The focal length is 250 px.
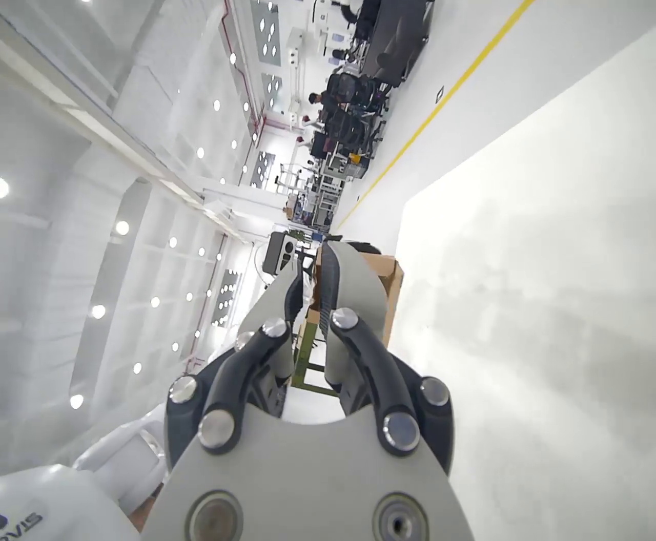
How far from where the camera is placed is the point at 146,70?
10.609 ft

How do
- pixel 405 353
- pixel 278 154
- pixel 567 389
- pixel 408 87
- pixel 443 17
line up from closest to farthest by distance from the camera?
pixel 567 389 < pixel 405 353 < pixel 443 17 < pixel 408 87 < pixel 278 154

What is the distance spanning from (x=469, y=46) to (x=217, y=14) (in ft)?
15.257

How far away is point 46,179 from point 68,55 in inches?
55.23

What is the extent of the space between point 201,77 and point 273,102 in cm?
281.9

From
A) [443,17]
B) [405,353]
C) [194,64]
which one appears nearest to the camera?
[405,353]

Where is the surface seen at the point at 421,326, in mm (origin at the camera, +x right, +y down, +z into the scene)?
(223, 140, 524)

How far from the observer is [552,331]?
0.836 ft

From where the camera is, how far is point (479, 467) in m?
0.303

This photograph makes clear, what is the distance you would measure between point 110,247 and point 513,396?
5084 mm

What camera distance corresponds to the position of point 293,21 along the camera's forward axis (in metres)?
4.813

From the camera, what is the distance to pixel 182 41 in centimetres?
361.4

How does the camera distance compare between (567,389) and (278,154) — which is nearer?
(567,389)

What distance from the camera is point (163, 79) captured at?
11.535 feet

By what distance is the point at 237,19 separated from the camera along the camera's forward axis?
461.8 centimetres

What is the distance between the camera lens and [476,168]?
443 millimetres

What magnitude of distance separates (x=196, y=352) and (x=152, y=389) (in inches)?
53.35

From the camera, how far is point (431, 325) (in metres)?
0.489

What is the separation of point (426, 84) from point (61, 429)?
669.6 centimetres

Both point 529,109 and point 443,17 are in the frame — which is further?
point 443,17

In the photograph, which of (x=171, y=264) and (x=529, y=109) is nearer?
(x=529, y=109)

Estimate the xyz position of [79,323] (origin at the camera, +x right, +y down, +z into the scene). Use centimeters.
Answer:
(-351.6, 89.9, 346.2)

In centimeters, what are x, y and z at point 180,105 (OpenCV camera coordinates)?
(-232.8, -264.9, 402.7)
